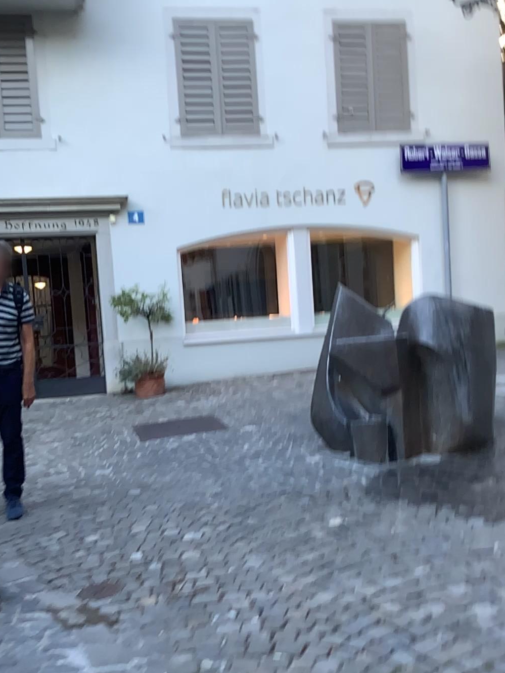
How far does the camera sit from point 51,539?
4.48 meters

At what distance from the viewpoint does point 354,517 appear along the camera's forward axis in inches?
168

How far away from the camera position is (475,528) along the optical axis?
3.90 m

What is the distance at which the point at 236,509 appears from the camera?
463 centimetres

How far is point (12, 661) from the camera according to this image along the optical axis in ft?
9.50

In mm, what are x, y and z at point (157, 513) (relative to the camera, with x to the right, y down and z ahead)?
(-572, 1066, 4764)

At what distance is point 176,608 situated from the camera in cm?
334

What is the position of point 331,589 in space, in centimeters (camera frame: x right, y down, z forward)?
(33, 106, 334)

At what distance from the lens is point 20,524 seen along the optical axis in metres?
4.81

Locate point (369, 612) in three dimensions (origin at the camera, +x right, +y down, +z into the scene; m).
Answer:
(0.46, 1.07, 3.08)

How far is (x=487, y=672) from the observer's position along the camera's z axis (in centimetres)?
255

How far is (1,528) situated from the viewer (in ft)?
15.6
